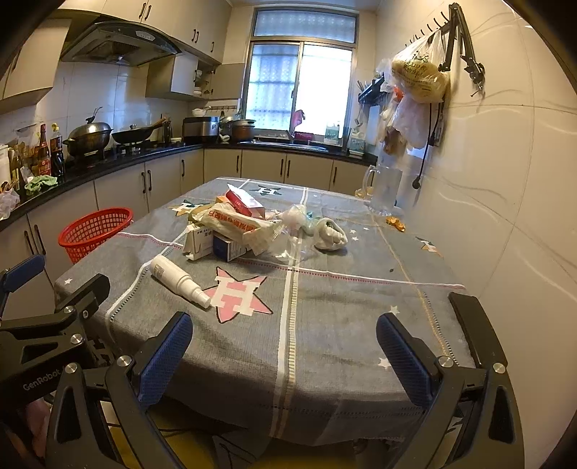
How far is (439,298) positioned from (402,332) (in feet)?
0.97

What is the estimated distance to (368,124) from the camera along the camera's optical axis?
5.565 ft

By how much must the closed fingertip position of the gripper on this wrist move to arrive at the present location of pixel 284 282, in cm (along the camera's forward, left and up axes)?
(17.2, 0.1, -0.9)

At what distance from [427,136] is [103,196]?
1.48 m

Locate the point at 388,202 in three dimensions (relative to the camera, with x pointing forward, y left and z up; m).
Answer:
(0.630, -0.328, 0.146)

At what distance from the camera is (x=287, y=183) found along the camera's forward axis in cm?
172.6

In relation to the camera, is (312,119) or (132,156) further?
(312,119)

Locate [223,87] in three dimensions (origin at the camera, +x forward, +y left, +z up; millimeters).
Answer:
(1813, 647, 1713)

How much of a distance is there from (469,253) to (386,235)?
27.2 cm

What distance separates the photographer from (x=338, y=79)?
5.682 feet

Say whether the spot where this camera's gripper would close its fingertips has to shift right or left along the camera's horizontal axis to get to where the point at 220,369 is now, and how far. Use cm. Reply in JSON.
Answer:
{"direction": "left", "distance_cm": 5.9}

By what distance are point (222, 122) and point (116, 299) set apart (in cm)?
212.2

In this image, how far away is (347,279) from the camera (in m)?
0.32

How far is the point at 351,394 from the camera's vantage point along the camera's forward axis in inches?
6.43

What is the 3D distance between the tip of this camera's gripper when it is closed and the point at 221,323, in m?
0.12

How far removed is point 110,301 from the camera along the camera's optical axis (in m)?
0.21

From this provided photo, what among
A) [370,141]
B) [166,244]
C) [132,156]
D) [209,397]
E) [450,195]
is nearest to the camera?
[209,397]

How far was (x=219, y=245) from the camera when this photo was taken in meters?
0.32

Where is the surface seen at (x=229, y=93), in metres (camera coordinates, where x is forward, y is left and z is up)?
(1.852, 0.574, 1.633)

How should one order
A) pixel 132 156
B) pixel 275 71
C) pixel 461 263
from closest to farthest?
1. pixel 461 263
2. pixel 132 156
3. pixel 275 71

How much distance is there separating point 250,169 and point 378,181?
1.31 meters

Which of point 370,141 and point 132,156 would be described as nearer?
point 132,156

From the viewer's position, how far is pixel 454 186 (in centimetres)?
54.4

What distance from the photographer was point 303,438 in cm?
19.1

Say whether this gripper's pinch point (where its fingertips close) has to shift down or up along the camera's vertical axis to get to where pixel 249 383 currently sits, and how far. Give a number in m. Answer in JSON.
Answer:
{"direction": "down", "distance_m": 0.083}

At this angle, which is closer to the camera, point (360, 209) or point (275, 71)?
point (360, 209)

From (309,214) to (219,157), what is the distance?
1485 millimetres
